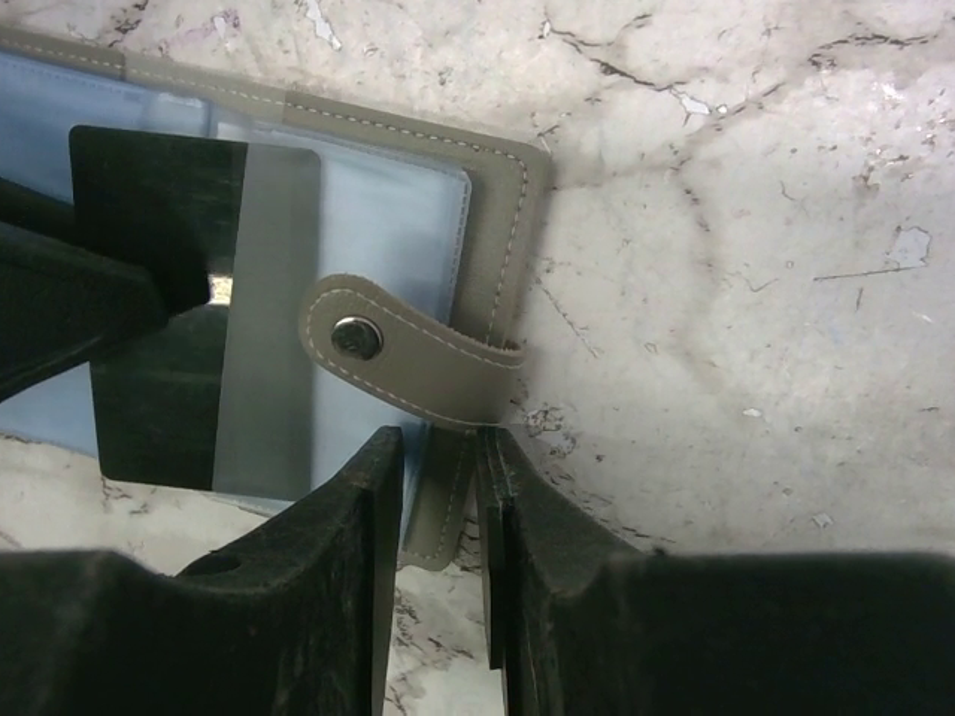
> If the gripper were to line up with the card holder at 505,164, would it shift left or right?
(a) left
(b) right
b
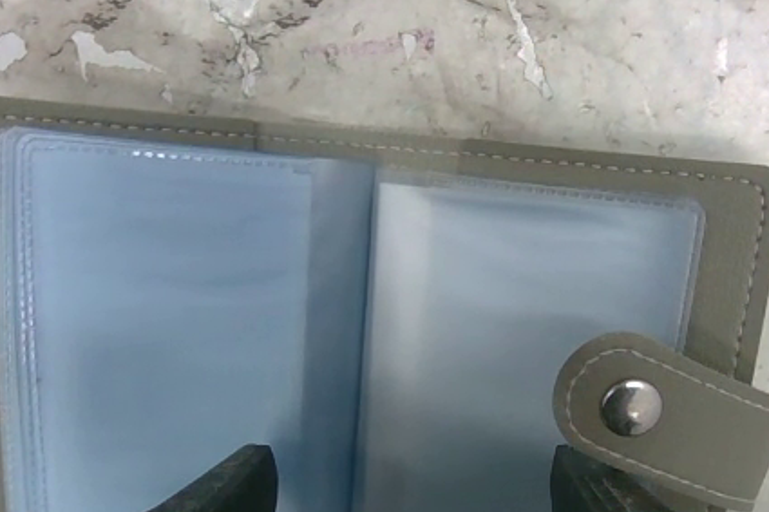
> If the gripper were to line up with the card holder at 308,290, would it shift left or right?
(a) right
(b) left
b
